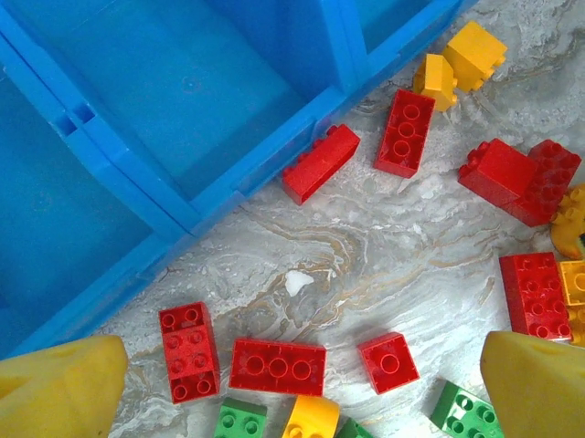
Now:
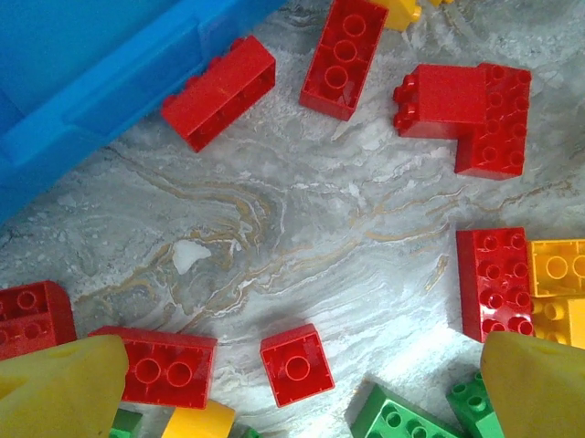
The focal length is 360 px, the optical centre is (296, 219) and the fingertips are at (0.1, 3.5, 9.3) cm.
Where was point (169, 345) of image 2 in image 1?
[294, 348]
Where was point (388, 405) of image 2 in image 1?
[461, 394]
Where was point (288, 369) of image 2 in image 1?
[383, 364]
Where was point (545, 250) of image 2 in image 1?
[571, 269]
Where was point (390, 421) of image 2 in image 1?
[465, 406]
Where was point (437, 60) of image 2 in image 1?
[471, 131]
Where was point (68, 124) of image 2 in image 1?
[234, 190]
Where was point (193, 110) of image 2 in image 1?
[305, 177]
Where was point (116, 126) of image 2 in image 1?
[251, 190]
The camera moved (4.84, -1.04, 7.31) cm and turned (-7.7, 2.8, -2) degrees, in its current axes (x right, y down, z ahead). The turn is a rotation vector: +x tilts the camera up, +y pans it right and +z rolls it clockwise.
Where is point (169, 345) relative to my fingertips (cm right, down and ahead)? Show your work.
Same point in image 1: (294, 348)
Lens distortion: small
Without the rotation = (294, 348) rotated by (7.7, -2.8, 2) degrees = (273, 295)
Shift in x = 273 - 169 = 104 px
Pixels from centre = 273 - 296 = -23 px
Depth = (focal length * move right - pixels from centre * move ahead) / shift = (360 * 4.84 - (-23) * 7.31) / 104 = (1742.4 - (-168.13)) / 104 = 1910.53 / 104 = 18.4 cm
Right of the camera = (x - centre x) * depth / focal length = (169 - 296) * 18.4 / 360 = -6.5 cm
Down from the camera = (y - centre y) * depth / focal length = (345 - 219) * 18.4 / 360 = 6.4 cm
From the fingertips = (right, down, depth) - fingertips = (-6.5, 6.4, 18.4) - (0.1, 3.5, 9.3) = (-6.6, 2.9, 9.1) cm
Would closing now pinch that exact spot? no
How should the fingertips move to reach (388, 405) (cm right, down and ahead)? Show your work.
Same point in image 1: (461, 394)
Lens distortion: small
Without the rotation = (461, 394) rotated by (7.7, -2.8, 2) degrees = (427, 340)
Shift in y = 340 - 405 = -65 px
Pixels from centre = 340 - 219 = 121 px
Depth = (focal length * move down - pixels from centre * move ahead) / shift = (360 * (-1.04) - 121 * 7.31) / (-65) = (-374.4 - 884.51) / (-65) = -1258.91 / (-65) = 19.4 cm
Right of the camera: about 5.0 cm
Down from the camera: about 10.2 cm
From the fingertips = (right, down, depth) - fingertips = (5.0, 10.2, 19.4) - (0.1, 3.5, 9.3) = (4.9, 6.7, 10.1) cm
Would closing now pinch that exact spot? no
